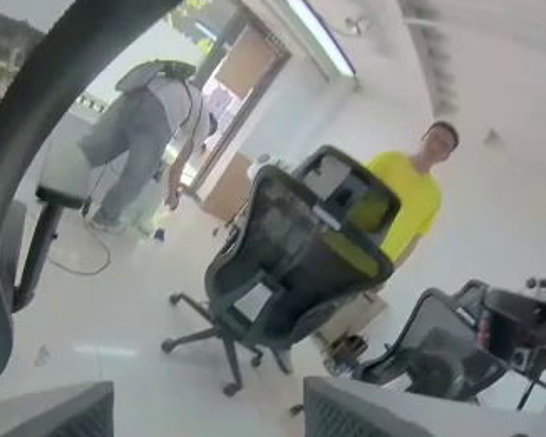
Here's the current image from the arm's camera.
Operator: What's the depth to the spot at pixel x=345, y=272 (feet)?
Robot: 3.3 feet
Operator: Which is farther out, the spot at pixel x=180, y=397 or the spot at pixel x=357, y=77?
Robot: the spot at pixel x=357, y=77
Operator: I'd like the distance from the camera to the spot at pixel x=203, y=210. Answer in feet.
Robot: 15.5 feet
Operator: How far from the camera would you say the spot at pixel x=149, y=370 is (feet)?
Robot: 3.6 feet
